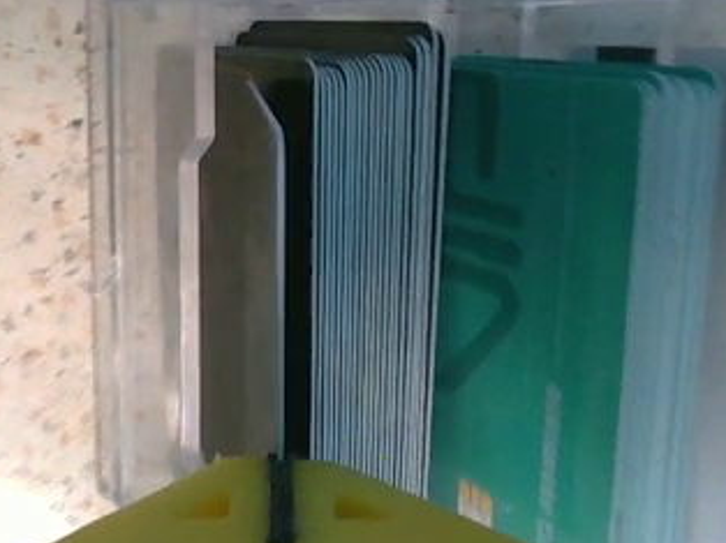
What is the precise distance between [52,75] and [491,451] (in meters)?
0.103

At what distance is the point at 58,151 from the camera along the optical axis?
6.64 inches

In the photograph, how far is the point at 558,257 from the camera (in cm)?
13.4

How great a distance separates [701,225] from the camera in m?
0.128

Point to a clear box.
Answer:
(135, 257)

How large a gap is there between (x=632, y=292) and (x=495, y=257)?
23 millimetres

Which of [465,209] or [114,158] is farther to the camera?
[114,158]

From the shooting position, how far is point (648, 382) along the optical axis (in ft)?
0.431

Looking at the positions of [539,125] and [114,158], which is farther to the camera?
[114,158]

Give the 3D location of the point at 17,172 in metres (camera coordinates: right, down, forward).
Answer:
(-0.066, -0.019, 0.168)

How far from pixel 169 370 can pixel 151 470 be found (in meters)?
0.023

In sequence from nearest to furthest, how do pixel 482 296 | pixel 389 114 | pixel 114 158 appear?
pixel 389 114 → pixel 482 296 → pixel 114 158

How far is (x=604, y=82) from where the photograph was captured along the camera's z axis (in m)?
0.124

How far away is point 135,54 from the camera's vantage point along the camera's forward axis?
0.541 feet

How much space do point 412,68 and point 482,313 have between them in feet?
0.140

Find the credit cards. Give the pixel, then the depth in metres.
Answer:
[546,280], 0.137 metres

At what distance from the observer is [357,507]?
3.25 inches

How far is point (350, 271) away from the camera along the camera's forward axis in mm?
129

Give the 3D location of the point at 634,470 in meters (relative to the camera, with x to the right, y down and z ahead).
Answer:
(0.038, 0.027, 0.134)
